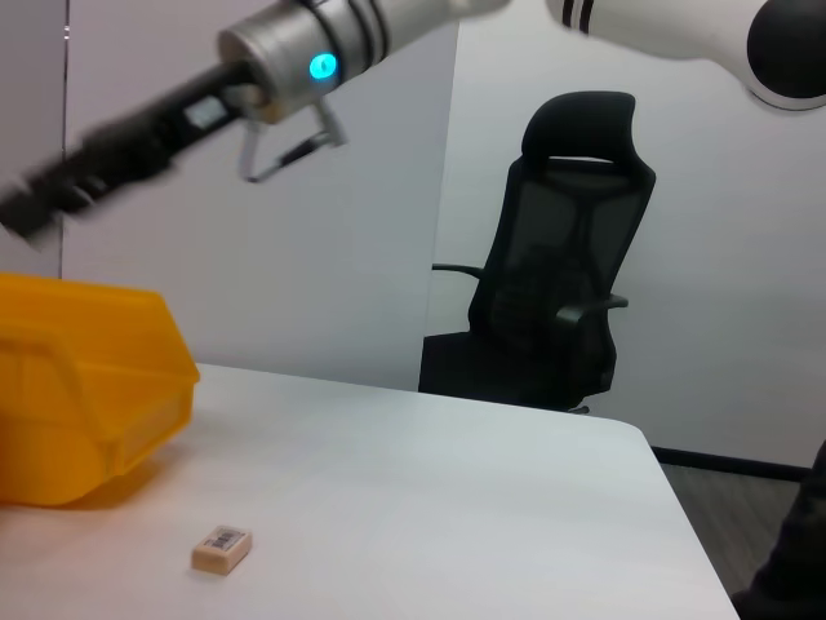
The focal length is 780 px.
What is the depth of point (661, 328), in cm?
266.0
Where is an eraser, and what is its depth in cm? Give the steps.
Location: (221, 549)
Edge pixels: (201, 570), (242, 529)
Size in pixels = √((242 - 201)² + (570 - 529)²) = 58 px
Physical size ≈ 3.2 cm
Depth = focal length · physical size / size in pixels = 780 · 3.2 / 58 = 43.0 cm
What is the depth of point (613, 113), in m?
2.165
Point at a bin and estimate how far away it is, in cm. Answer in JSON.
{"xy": [78, 389], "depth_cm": 45.7}
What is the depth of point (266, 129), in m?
0.820
